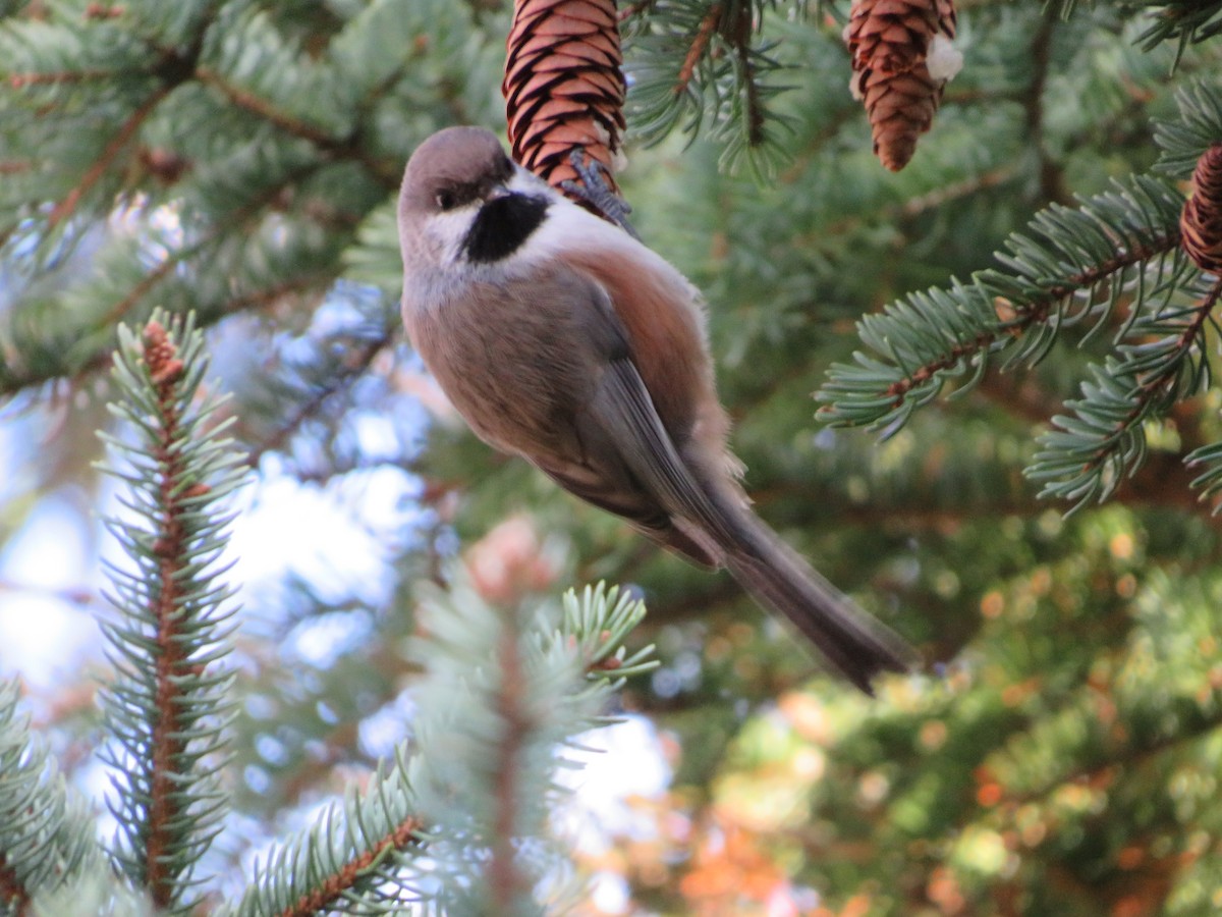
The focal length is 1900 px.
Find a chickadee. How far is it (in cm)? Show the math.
Location: (594, 372)
Opposite edges: (408, 161), (868, 690)
Apparent size = √((868 − 408)² + (690 − 161)²) = 701 px
Physical size ≈ 13.7 cm
Distance from the camera = focal length × physical size ÷ apparent size = 1900 × 13.7 ÷ 701 = 37.1 cm
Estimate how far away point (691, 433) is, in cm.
38.7
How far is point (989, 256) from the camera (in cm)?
38.9
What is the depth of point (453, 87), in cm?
38.8
